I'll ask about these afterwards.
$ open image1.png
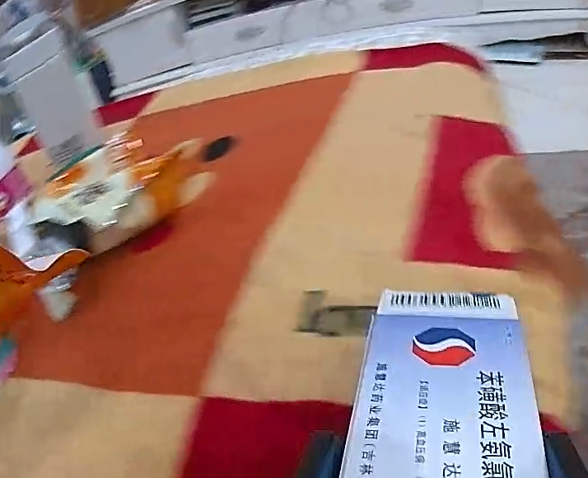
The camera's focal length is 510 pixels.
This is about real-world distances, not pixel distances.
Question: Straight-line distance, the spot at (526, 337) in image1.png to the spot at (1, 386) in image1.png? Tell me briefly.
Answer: roughly 31.7 cm

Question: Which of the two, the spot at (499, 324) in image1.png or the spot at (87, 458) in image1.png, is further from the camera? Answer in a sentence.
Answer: The spot at (87, 458) in image1.png is the more distant one.

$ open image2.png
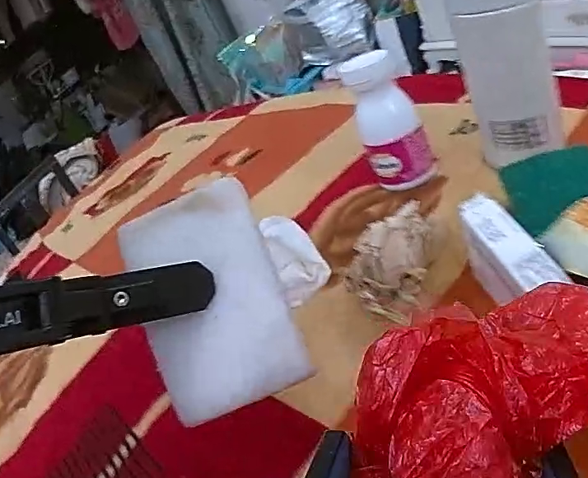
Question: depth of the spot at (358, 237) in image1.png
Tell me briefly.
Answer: 27.1 cm from the camera.

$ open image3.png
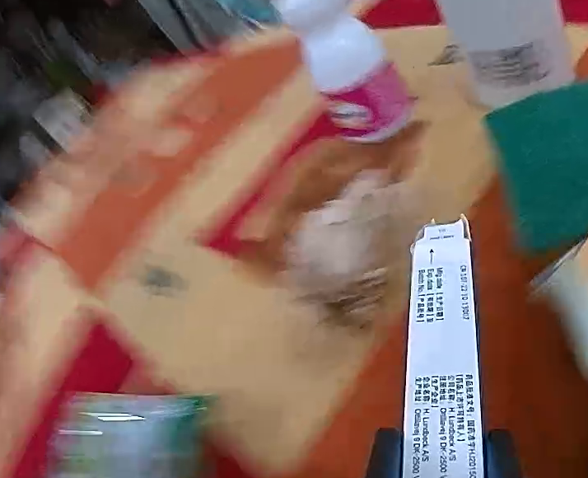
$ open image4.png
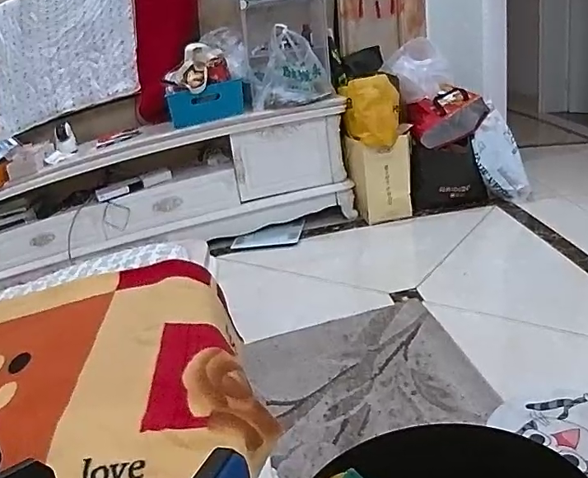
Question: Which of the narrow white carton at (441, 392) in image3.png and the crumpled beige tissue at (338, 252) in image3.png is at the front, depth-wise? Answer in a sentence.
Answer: It's the narrow white carton.

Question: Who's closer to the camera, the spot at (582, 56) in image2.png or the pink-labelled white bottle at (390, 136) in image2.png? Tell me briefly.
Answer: Going with the pink-labelled white bottle at (390, 136) in image2.png.

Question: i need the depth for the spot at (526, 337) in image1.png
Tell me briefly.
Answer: About 19.6 cm.

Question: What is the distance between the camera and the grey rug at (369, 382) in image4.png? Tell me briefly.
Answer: Roughly 109.4 cm from the viewpoint.

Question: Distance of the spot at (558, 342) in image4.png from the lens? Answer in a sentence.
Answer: That's 109.5 cm.

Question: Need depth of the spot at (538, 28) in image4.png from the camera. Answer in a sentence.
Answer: I'd say 342.0 cm.

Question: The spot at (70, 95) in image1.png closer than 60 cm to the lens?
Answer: yes

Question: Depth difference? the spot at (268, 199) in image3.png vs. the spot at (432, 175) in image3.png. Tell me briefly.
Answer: About 7.8 cm.

